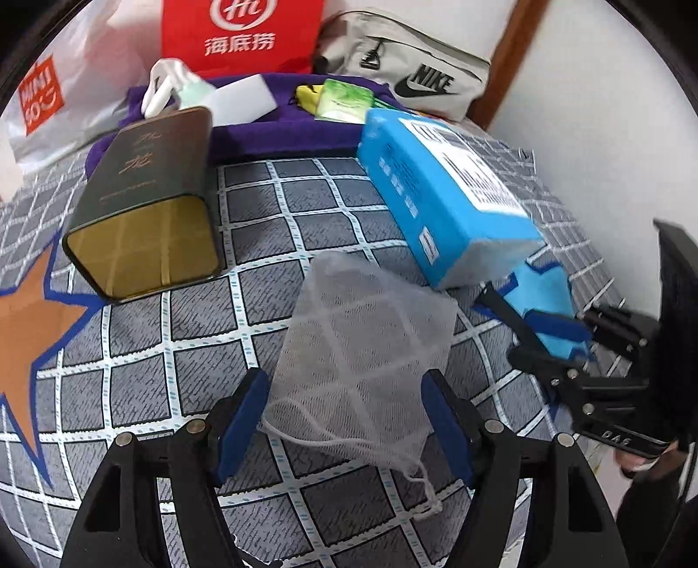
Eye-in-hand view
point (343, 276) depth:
159 mm
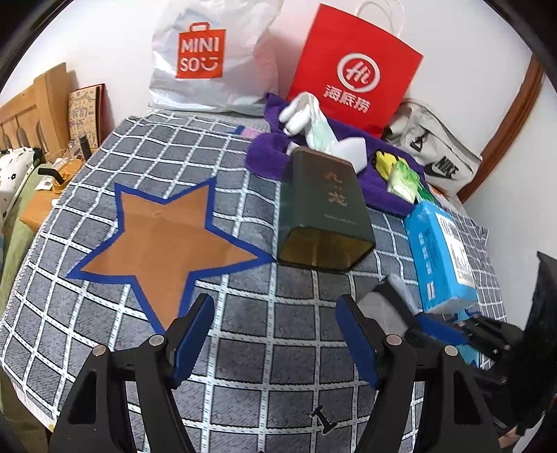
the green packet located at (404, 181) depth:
307 mm
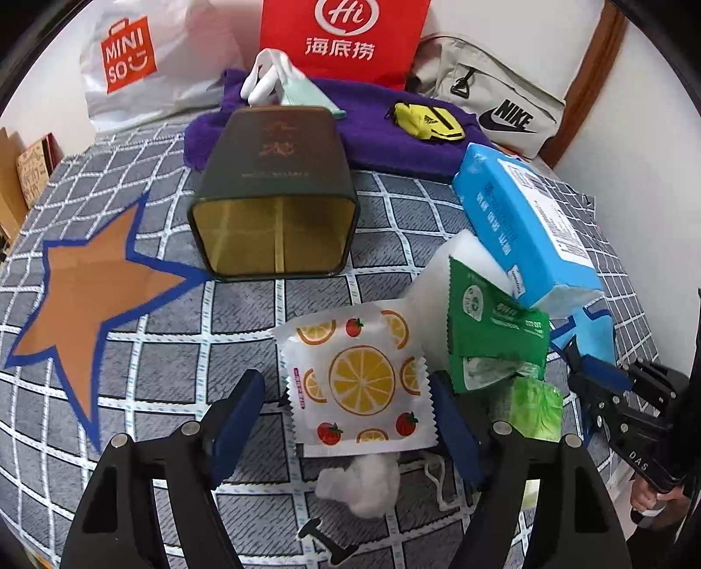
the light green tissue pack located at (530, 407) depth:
114 mm
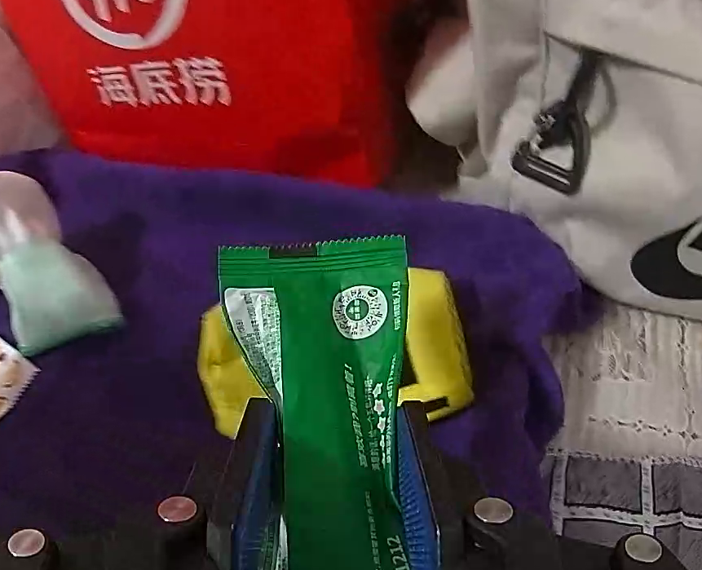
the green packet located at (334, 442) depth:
112 mm
